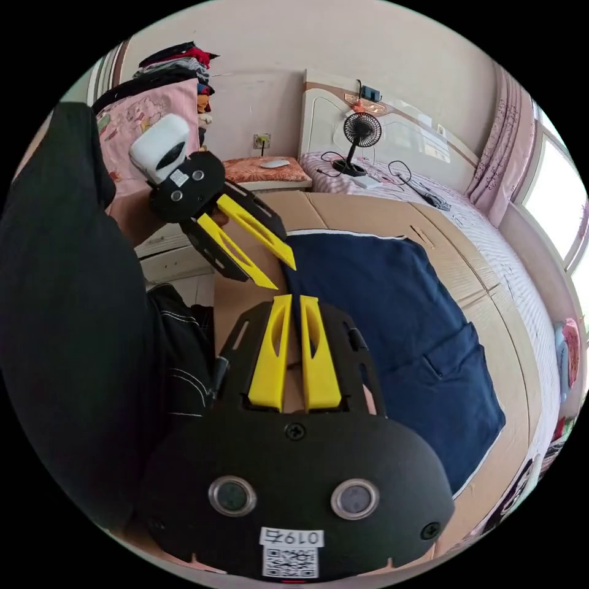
Give the depth of point [384, 179] relative to the camera. Use centimeters. Digits only.
=> 130.0
Could you estimate how much farther point [302, 244] is from the camera than point [421, 315]? Use centimeters. Digits only.
=> 11.8
the depth at point [293, 281]? Use centimeters. Digits only.
=> 47.2
Could you check if point [369, 181] is closer to the camera than 200 centimeters? (yes/no)
=> yes
Is point [432, 301] at less than 30 centimeters from the camera? (yes/no)
=> no
Point [327, 265] is how far from the camera? Use centimeters. Digits only.
=> 51.3
